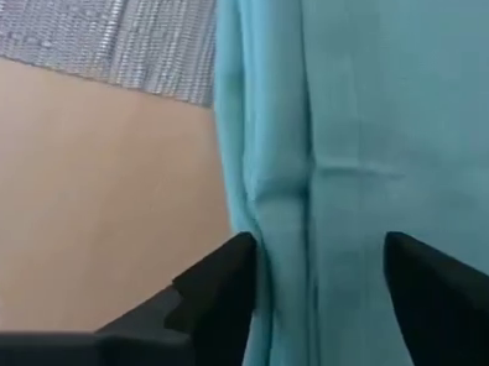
Prompt: The gripper needs to line up with the cloth located at x=409, y=111; what side-to-side move does that take?
Response: I'd say 0.034 m right.

Prompt: The cloth located at x=409, y=111 relative to the end effector axis, up/down, as seen from the wrist camera?
Response: Move 0.030 m up.

Prompt: Along the gripper's pointing direction, would the cloth located at x=409, y=111 lie beyond a 0.03 m advance? Write 1 for yes and 0 for no.
Response: 1

